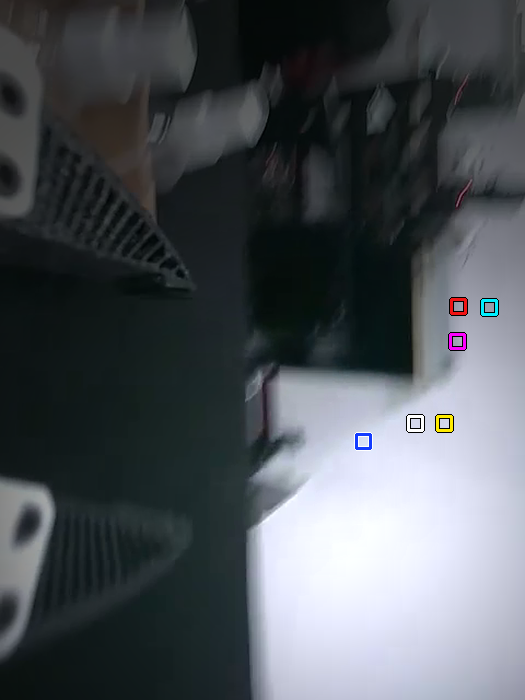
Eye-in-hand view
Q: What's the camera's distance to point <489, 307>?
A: The camera is 4.6 feet from point <489, 307>.
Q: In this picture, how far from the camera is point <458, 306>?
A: Point <458, 306> sits about 4.8 feet away.
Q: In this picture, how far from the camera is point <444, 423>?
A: Approximately 5.0 feet.
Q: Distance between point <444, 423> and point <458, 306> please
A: Straight line: 1.2 feet.
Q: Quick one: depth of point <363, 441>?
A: That's 5.3 feet.
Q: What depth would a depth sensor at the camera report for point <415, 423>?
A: Close to 5.1 feet.
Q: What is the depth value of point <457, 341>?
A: The depth is 4.8 feet.
